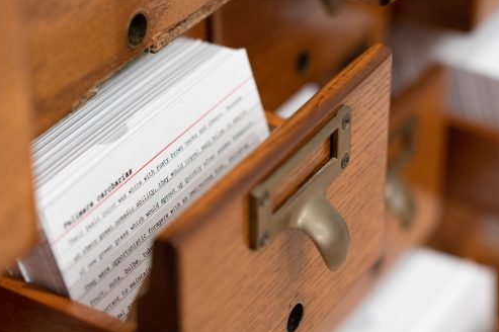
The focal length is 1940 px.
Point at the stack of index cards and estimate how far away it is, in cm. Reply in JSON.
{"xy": [137, 167], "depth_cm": 96.6}
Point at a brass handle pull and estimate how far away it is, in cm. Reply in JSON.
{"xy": [309, 195], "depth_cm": 93.8}
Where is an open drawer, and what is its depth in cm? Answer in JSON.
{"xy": [205, 287], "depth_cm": 88.0}
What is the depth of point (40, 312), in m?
0.923
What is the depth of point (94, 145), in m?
0.955
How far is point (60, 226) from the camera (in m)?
0.921
